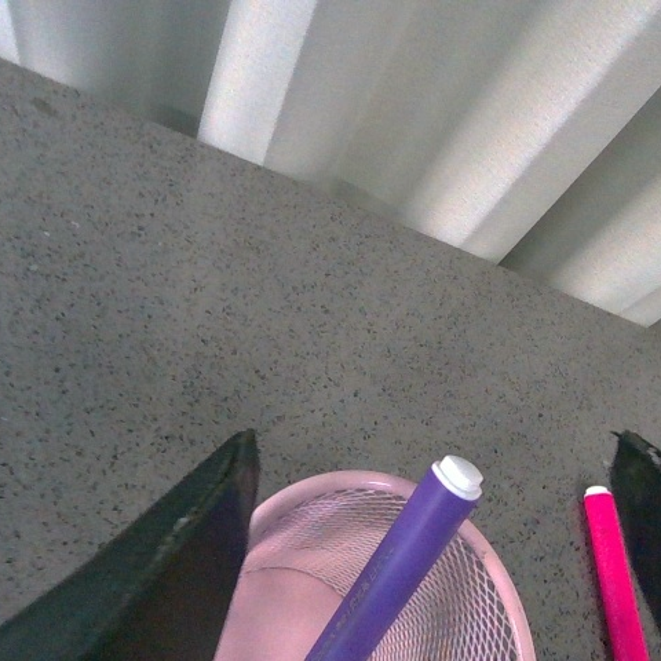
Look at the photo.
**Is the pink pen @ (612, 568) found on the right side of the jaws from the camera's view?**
yes

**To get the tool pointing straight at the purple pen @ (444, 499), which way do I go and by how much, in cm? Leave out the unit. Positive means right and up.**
[0.6, -3.0]

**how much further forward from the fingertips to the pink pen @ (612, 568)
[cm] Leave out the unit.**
11.0

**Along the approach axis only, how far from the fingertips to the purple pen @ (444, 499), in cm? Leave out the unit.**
1.8

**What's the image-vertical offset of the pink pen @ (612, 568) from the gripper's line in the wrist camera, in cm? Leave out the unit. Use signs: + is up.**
-17.8

